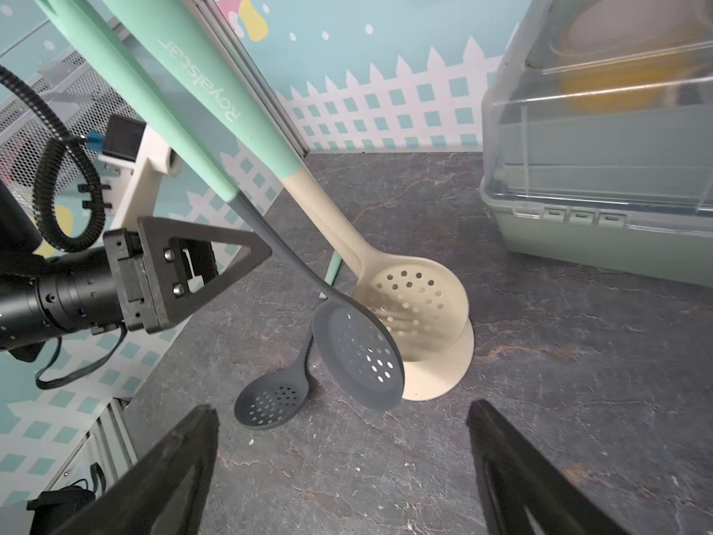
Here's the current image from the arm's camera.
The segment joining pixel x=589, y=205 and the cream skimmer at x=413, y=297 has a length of 17 cm.
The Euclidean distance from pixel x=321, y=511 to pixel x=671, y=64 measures 47 cm.
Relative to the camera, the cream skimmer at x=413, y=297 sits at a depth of 27 cm.
